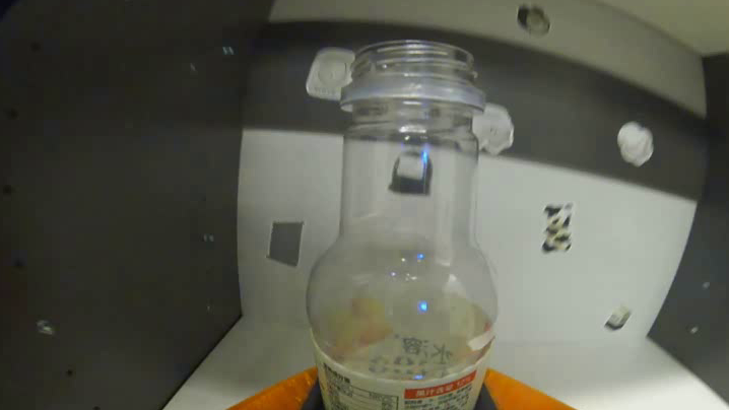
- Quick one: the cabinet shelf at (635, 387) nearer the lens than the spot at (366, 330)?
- no
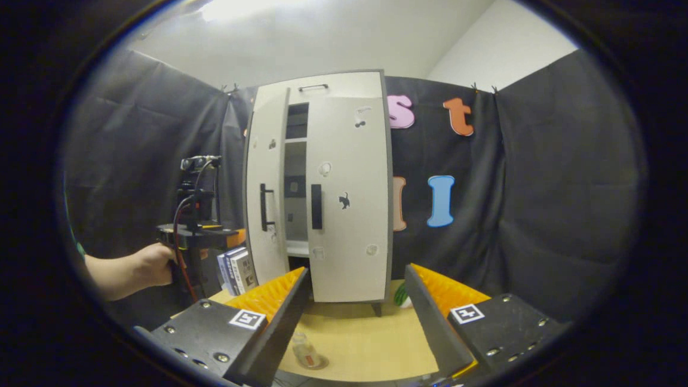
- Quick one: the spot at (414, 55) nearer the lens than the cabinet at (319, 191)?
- no
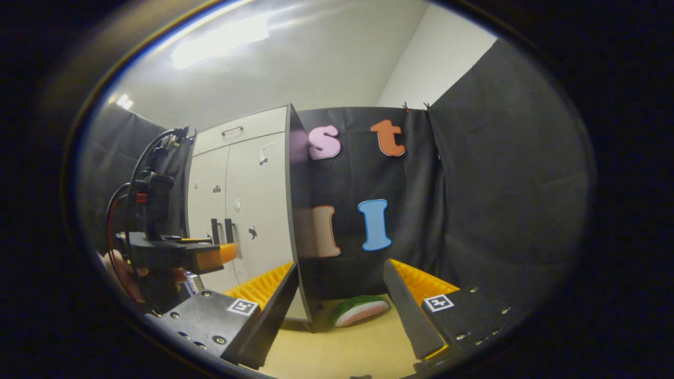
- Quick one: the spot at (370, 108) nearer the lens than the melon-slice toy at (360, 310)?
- no
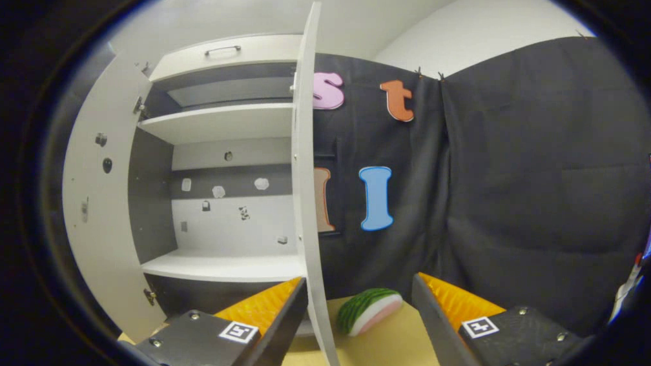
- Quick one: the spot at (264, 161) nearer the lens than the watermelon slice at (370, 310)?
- no
